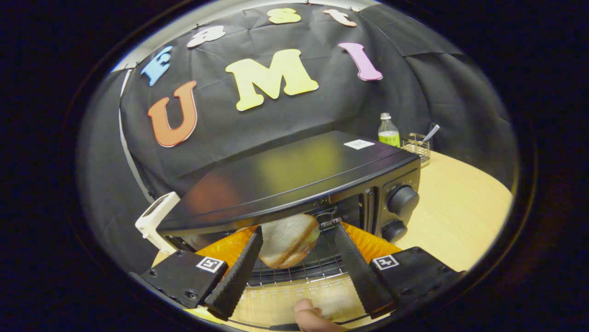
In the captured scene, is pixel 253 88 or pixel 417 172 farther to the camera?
pixel 253 88

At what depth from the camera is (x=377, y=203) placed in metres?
0.123

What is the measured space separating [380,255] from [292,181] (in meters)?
0.109

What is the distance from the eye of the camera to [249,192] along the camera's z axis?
146 millimetres

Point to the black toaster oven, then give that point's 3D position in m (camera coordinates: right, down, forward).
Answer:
[294, 170], at (-0.005, 0.004, 0.170)

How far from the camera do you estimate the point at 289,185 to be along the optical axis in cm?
13.8

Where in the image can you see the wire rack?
[322, 267]

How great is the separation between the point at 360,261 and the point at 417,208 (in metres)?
0.293

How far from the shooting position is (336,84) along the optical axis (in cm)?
53.0

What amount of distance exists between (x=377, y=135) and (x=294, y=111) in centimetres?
41.2

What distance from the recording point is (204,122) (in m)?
0.495

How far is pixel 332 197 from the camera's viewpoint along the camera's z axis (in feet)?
0.358

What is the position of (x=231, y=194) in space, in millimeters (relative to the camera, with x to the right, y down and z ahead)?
(-76, 34, 154)

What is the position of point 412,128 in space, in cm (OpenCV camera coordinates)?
(66.8, -26.2, 64.5)

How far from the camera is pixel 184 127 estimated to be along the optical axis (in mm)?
477

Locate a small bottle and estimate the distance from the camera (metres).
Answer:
(388,131), 0.339 metres

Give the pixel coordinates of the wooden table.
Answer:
(455, 216)

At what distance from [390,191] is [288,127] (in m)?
0.503

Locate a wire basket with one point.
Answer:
(416,147)

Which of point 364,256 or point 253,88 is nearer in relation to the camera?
point 364,256

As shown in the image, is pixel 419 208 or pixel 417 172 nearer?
pixel 417 172

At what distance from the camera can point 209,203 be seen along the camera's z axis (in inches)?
5.77
